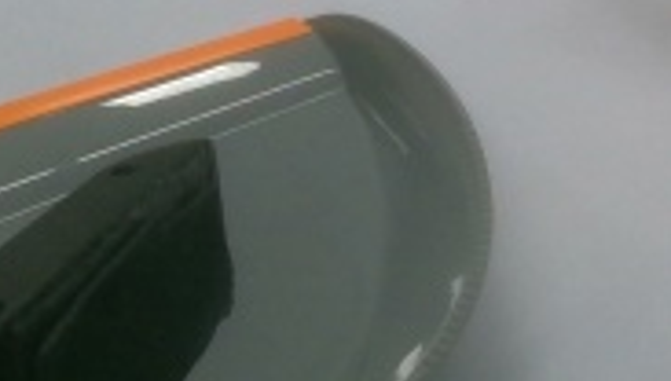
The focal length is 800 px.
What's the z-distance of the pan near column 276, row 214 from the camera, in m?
roughly 0.208 meters

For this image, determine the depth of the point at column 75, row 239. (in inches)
roughly 3.0 inches

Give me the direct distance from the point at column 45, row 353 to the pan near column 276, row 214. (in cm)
roughly 14.1 centimeters

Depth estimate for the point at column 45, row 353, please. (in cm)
roughly 6.7 centimeters

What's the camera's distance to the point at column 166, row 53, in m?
roughly 0.254 meters

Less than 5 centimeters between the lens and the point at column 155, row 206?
no

